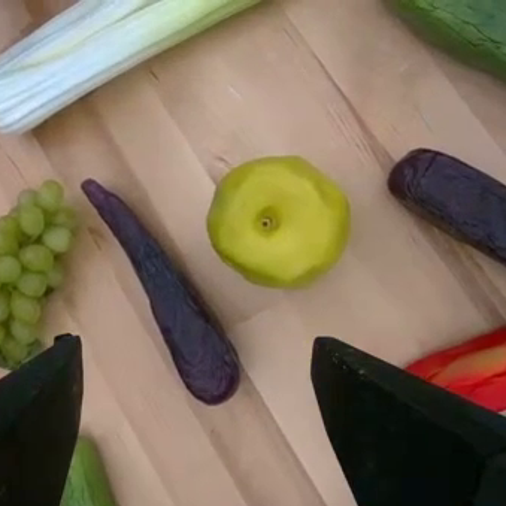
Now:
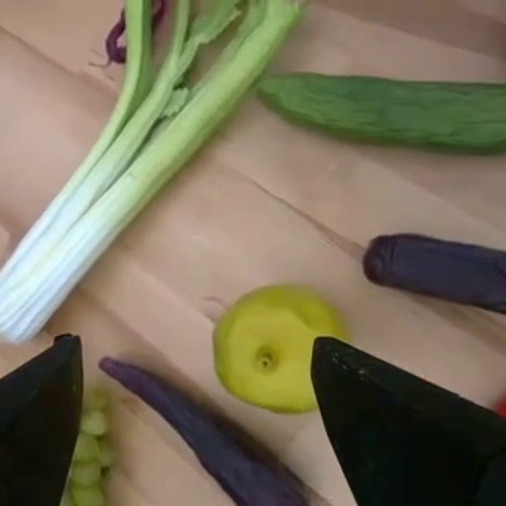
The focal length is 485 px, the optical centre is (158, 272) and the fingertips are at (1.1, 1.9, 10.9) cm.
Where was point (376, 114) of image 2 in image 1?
[483, 16]
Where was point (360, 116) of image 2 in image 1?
[464, 13]
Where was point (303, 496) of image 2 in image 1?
[238, 368]
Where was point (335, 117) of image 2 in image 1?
[438, 3]
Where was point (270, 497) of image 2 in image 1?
[209, 359]
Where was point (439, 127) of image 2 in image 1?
out of view
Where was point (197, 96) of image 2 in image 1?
out of view
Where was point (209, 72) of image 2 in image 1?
out of view
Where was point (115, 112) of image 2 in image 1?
out of view
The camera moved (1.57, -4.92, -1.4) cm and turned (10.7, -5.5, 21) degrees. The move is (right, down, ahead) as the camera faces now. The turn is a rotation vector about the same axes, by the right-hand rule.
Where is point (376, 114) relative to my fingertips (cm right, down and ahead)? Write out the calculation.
Match in image 1: (483, 16)
Lens distortion: small
Corrected for the turn = (483, 16) rotated by (-10.7, 5.5, -21) degrees = (421, 10)
Parallax in y = 10 - 114 = -104 px
Pixels from centre = 10 - 272 = -262 px
Depth = (focal length × move down - pixels from centre × move ahead) / parallax = (485 × (-4.92) - (-262) × (-1.4)) / (-104) = (-2386.2 - 366.8) / (-104) = -2753 / (-104) = 26.5 cm
Right of the camera = (x - centre x) × depth / focal length = (376 - 158) × 26.5 / 485 = 11.9 cm
Down from the camera = (y - centre y) × depth / focal length = (114 - 272) × 26.5 / 485 = -8.6 cm
From the fingertips = (right, down, depth) - fingertips = (11.9, -8.6, 26.5) - (1.1, 1.9, 10.9) = (10.8, -10.5, 15.6) cm
Between the fingers? no
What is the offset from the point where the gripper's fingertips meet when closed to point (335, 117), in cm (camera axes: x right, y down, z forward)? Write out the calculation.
Match in image 1: (438, 3)
Lens distortion: small
Corrected for the turn = (438, 3) rotated by (-10.7, 5.5, -21) degrees = (375, 17)
Parallax in y = 17 - 117 = -100 px
Pixels from centre = 17 - 272 = -255 px
Depth = (focal length × move down - pixels from centre × move ahead) / parallax = (485 × (-4.92) - (-255) × (-1.4)) / (-100) = (-2386.2 - 357) / (-100) = -2743.2 / (-100) = 27.4 cm
Right of the camera = (x - centre x) × depth / focal length = (335 - 158) × 27.4 / 485 = 10.0 cm
Down from the camera = (y - centre y) × depth / focal length = (117 - 272) × 27.4 / 485 = -8.8 cm
From the fingertips = (right, down, depth) - fingertips = (10.0, -8.8, 27.4) - (1.1, 1.9, 10.9) = (8.9, -10.7, 16.5) cm
Between the fingers? no
